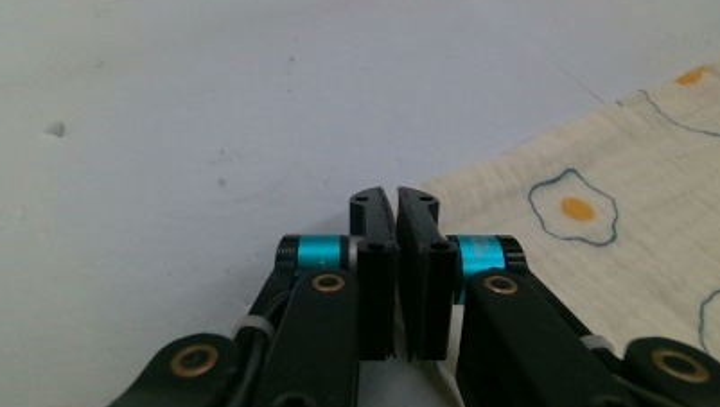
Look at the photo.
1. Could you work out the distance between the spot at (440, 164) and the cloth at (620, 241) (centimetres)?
approx. 6.1 centimetres
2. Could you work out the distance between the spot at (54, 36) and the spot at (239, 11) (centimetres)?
approx. 7.2 centimetres
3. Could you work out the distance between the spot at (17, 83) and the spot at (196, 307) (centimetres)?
approx. 11.0 centimetres
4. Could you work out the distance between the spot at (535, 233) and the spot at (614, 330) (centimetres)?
approx. 3.3 centimetres
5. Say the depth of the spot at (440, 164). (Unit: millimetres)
approx. 133 millimetres
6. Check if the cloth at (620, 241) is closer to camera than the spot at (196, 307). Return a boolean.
false
